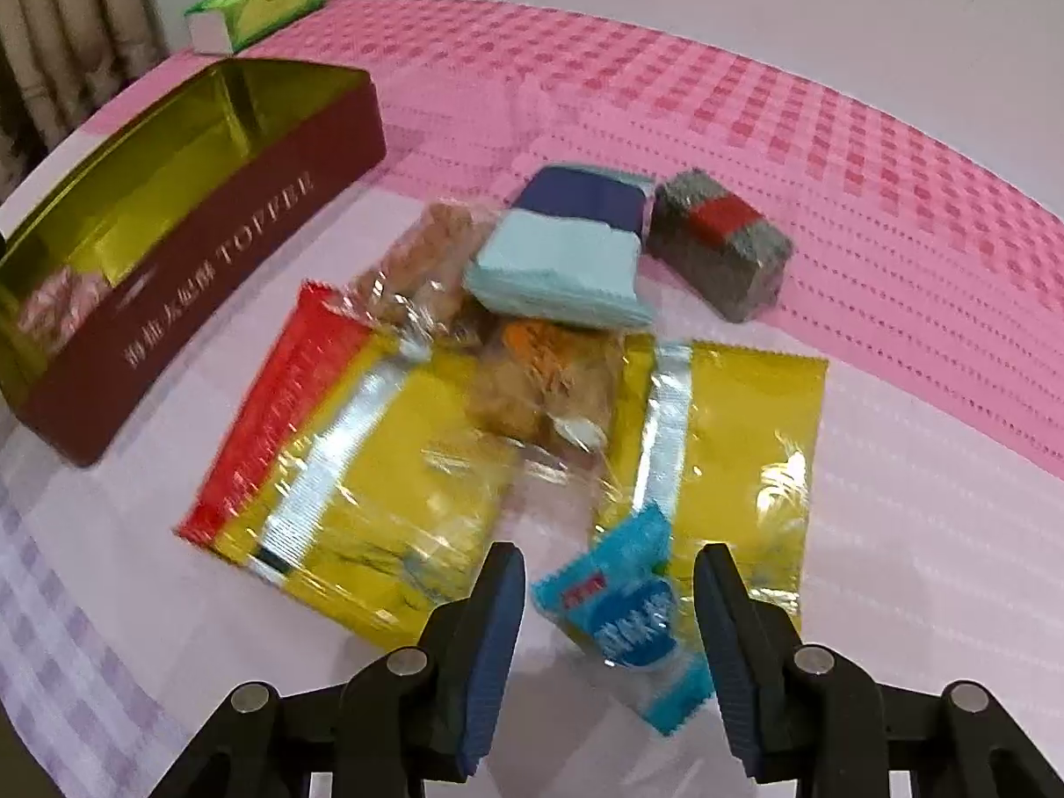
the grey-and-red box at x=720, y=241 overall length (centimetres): 6.6
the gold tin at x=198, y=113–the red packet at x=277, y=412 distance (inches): 11.2
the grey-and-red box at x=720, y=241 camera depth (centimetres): 19.4
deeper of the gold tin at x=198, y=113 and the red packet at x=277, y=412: gold tin
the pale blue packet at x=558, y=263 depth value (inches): 6.5
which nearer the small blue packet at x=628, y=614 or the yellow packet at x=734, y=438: small blue packet
